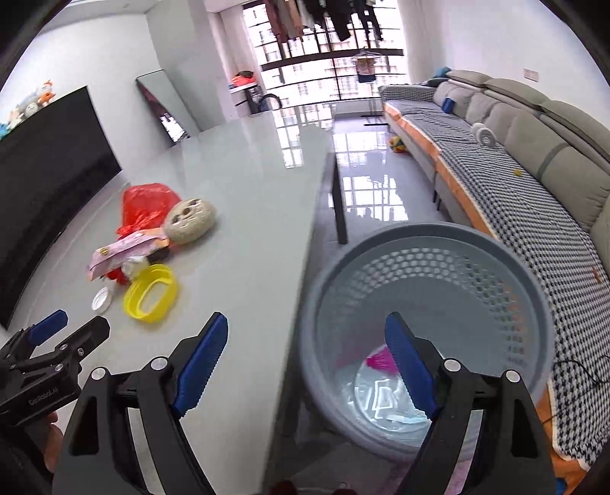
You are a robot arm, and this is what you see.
Q: Point to a grey perforated basket, then give the depth in m.
A: 419,232, 0.264 metres
